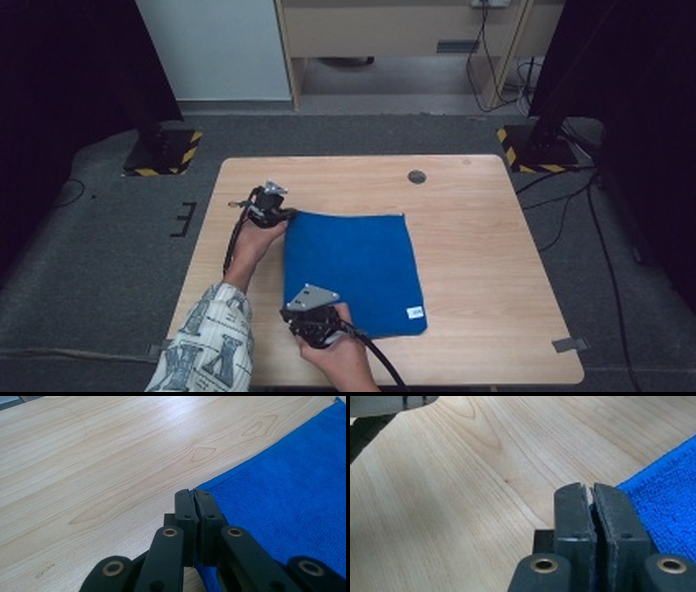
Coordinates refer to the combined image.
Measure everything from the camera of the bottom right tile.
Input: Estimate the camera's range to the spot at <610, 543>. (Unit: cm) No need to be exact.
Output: 8 centimetres.
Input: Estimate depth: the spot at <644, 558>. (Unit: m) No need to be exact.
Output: 0.07 metres.
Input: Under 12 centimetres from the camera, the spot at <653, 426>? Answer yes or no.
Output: No.
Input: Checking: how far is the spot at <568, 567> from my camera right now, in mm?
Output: 69 millimetres.
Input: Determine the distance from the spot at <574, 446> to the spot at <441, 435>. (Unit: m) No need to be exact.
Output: 0.09 metres.
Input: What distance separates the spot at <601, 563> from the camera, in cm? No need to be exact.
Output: 8 centimetres.
